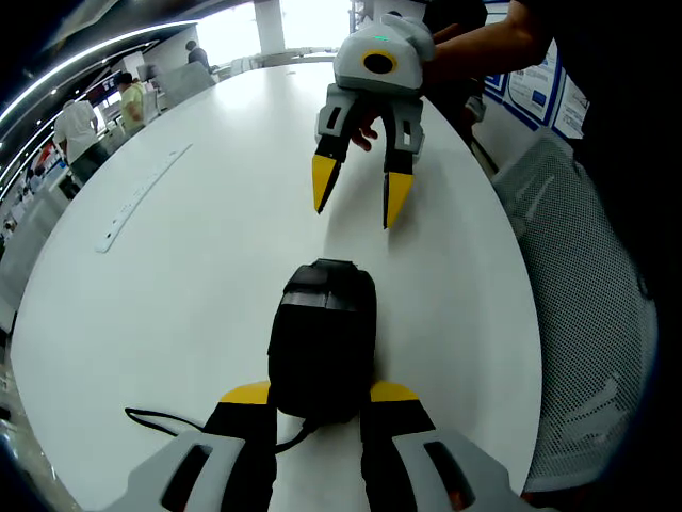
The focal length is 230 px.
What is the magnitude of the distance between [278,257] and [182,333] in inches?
4.72

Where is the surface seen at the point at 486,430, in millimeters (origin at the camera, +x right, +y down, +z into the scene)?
(132, 133, 117)

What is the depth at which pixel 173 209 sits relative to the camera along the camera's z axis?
267 mm

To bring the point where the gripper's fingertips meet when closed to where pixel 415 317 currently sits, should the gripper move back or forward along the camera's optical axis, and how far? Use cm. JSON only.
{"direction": "forward", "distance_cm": 6.1}

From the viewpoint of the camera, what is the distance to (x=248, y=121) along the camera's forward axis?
0.425 meters

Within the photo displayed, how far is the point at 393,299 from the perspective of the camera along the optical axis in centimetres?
18.6

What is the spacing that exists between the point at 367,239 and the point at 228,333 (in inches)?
6.14

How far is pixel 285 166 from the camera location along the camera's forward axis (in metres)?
0.295

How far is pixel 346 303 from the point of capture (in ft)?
0.286

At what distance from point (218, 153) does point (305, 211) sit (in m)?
0.256

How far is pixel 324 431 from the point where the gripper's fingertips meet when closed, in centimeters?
6.1

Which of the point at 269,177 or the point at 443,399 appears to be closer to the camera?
the point at 443,399

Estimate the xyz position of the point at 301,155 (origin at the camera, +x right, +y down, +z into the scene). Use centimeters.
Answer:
(-4.1, -17.6, 31.1)

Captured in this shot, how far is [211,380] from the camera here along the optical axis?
0.153 meters

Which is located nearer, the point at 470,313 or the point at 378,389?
the point at 378,389

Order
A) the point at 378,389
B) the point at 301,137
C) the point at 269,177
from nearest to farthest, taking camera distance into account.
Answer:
the point at 378,389 → the point at 269,177 → the point at 301,137

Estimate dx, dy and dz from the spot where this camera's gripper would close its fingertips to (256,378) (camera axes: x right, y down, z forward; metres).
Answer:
(-0.060, 0.025, 0.040)

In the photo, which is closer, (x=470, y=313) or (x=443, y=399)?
(x=443, y=399)

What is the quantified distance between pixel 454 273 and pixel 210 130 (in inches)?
23.18

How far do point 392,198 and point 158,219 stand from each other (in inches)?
12.54

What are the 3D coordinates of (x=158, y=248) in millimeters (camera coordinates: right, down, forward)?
(-219, -29, 230)

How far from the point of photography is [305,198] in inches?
10.04

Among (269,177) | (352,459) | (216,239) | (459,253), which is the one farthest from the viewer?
(269,177)

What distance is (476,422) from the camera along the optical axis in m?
0.123

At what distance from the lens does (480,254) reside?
0.207 m

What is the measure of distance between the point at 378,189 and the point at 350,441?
26.3 centimetres

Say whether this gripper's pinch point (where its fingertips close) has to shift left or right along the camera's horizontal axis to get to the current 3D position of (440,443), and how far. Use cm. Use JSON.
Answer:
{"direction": "right", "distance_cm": 3.2}
